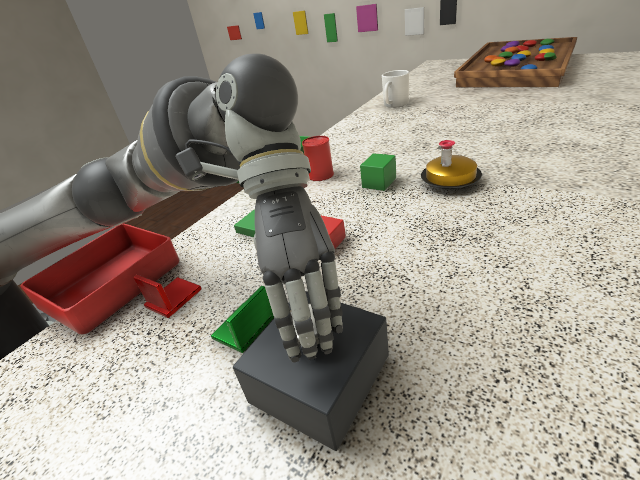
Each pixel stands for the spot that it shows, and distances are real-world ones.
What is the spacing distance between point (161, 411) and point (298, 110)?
2.434 m

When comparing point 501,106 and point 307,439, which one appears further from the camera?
point 501,106

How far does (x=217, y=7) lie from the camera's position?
2.481m

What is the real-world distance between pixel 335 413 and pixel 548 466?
0.590ft

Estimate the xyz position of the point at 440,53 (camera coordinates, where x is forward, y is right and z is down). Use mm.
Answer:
(1936, 615, -951)

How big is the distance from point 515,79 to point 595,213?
723mm

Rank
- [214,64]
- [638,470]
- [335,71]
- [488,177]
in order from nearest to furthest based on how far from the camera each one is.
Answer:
[638,470], [488,177], [335,71], [214,64]

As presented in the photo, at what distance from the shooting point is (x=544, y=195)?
643 mm

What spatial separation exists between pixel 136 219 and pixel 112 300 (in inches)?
99.59

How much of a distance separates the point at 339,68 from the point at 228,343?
2.153 meters

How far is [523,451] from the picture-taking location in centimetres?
32.5

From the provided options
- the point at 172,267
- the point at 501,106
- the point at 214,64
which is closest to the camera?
the point at 172,267

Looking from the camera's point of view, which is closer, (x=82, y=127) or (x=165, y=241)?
(x=165, y=241)

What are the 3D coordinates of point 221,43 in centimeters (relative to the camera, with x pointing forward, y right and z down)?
(262.4, -68.1, -135.9)

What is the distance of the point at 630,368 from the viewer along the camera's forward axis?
372 mm

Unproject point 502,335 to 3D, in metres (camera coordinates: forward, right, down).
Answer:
(0.425, 0.204, 0.107)

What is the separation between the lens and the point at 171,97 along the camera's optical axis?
0.368 metres

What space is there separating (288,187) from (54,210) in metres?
0.380

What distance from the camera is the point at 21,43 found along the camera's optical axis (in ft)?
10.689

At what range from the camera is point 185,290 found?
0.562 m

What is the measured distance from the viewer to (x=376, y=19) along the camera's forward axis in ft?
6.560

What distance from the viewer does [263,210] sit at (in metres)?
0.326

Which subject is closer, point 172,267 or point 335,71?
point 172,267
